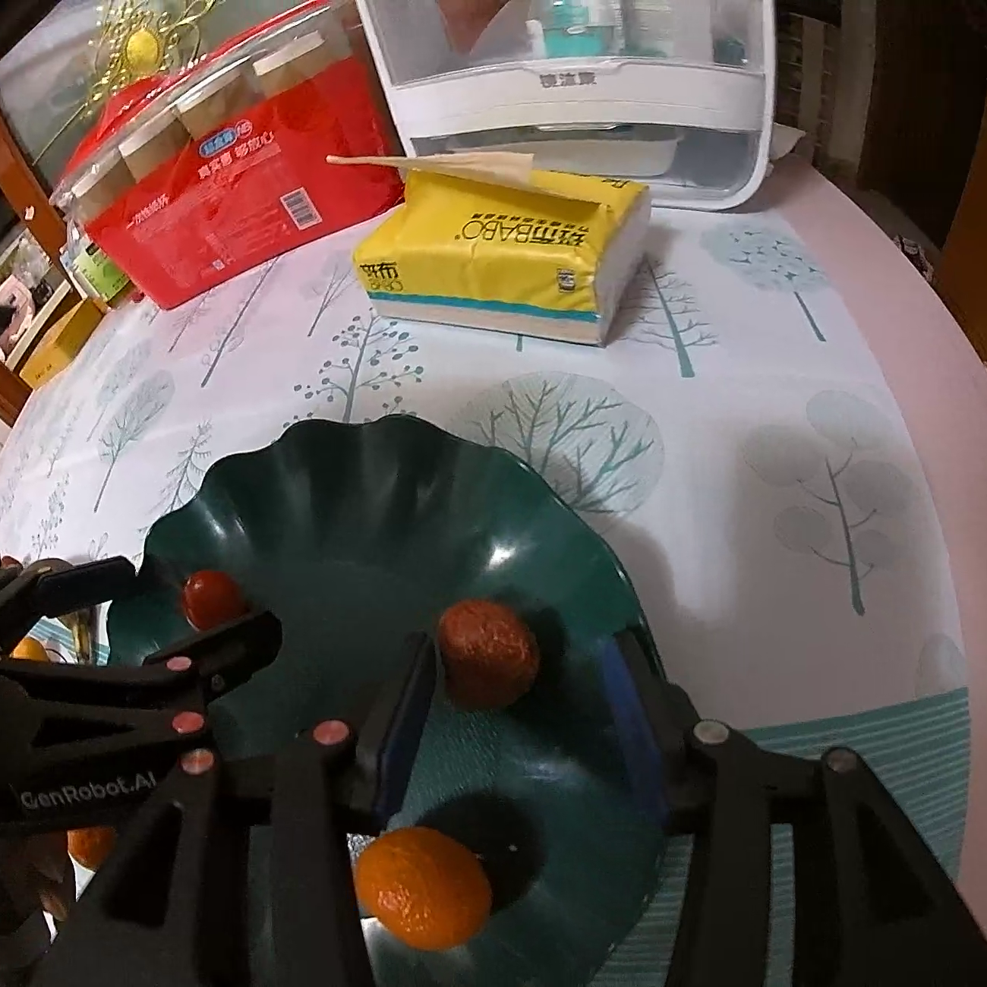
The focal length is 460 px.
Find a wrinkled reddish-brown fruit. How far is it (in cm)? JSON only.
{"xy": [488, 652], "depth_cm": 11.8}
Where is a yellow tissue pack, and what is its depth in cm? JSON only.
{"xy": [509, 258], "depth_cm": 17.1}
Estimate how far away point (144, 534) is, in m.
0.204
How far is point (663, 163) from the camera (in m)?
0.233
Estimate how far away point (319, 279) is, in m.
0.280
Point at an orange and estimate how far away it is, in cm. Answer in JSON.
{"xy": [422, 888], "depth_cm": 8.4}
